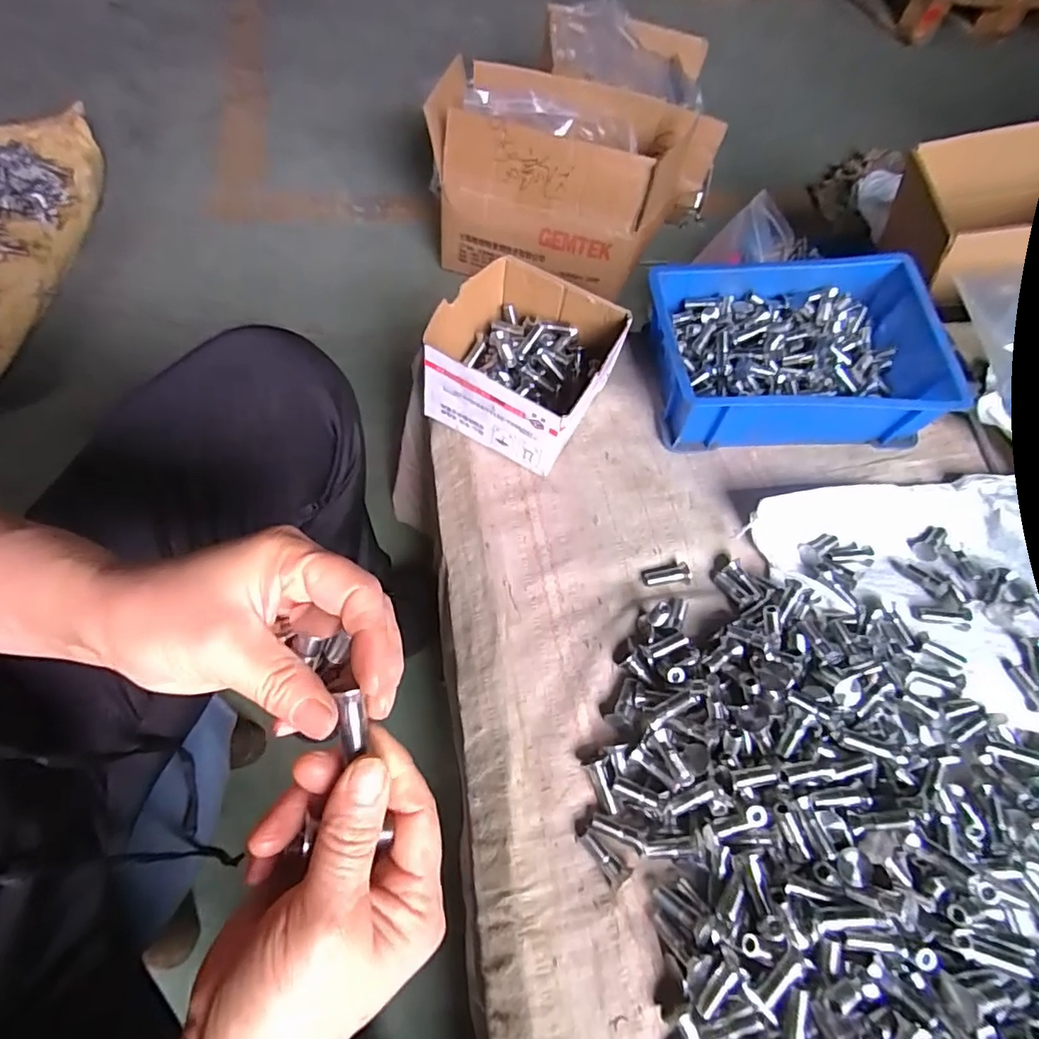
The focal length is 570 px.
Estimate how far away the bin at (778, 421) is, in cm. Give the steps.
Opposite edges: (655, 366), (956, 349)
Real size ≈ 28.5 cm
Size in pixels = √((956 - 655)² + (366 - 349)²) = 301 px
Depth = focal length · real size / size in pixels = 570 · 28.5 / 301 = 54.0 cm
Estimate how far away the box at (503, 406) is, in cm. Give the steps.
Opposite edges: (557, 277), (471, 440)
Real size ≈ 16.4 cm
Size in pixels = √((557 - 471)² + (440 - 277)²) = 184 px
Depth = focal length · real size / size in pixels = 570 · 16.4 / 184 = 50.8 cm
